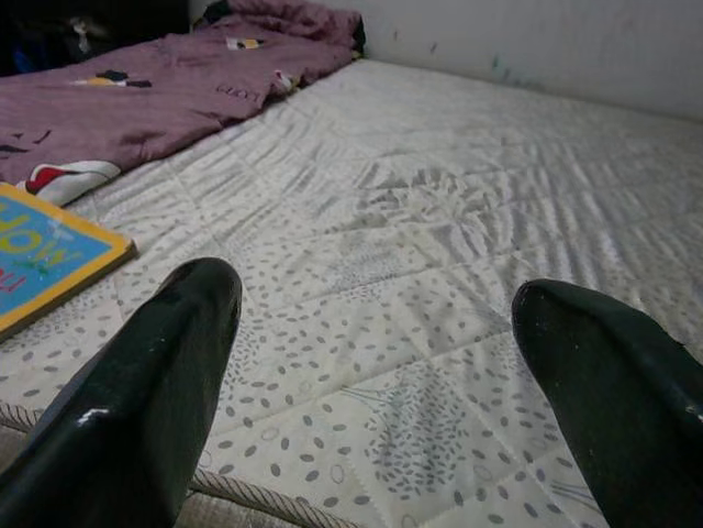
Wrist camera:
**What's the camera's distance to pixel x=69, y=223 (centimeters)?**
about 42.9 cm

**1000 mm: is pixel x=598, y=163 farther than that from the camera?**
no

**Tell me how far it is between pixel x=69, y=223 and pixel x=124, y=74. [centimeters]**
about 55.8 cm

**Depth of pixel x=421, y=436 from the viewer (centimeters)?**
about 29.0 cm

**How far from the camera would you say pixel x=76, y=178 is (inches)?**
about 19.5 in

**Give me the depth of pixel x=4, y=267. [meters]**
about 0.367 m

